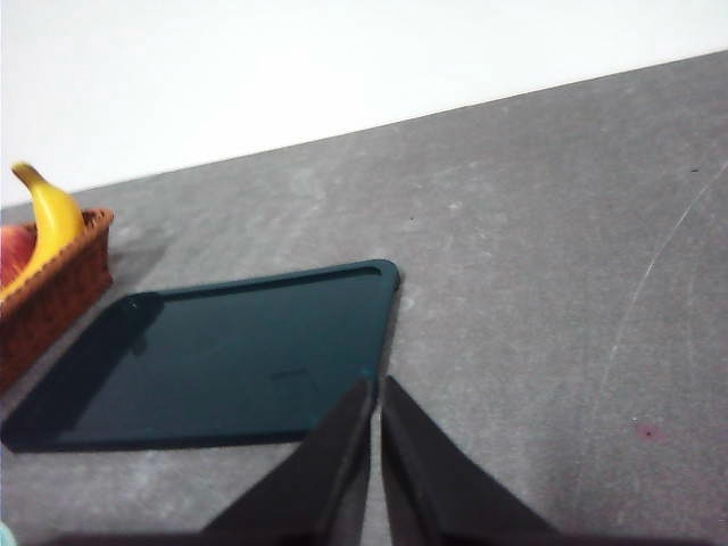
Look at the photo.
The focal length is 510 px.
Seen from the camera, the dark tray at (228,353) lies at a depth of 361 mm.
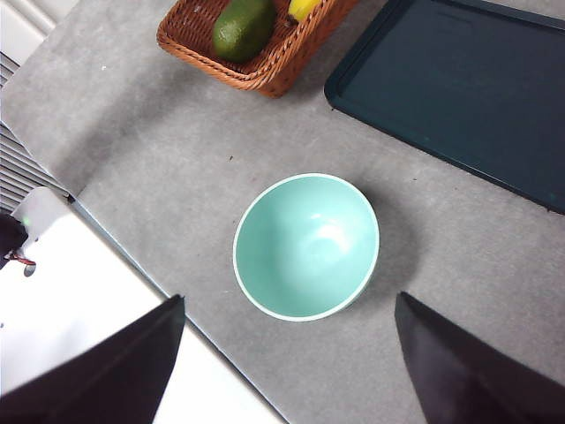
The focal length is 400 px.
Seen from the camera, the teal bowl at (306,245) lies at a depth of 368 mm.
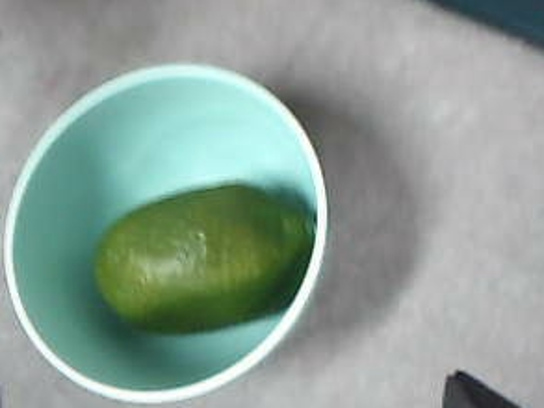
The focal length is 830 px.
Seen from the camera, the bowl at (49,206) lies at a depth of 317 mm.
